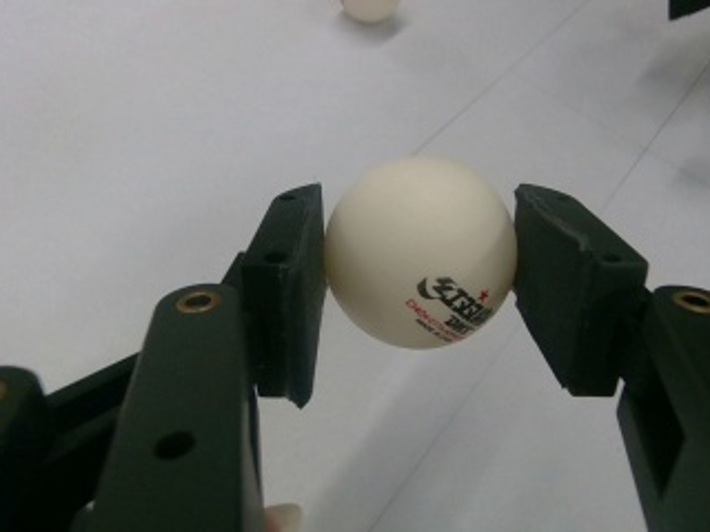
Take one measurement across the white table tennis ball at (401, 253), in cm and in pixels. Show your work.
Real span ≈ 4.2 cm
Opposite edges: (327, 253), (515, 253)
Span in the image = 515 - 327 = 188 px
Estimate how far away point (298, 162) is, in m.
0.237
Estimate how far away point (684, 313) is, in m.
0.074
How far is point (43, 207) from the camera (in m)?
0.211
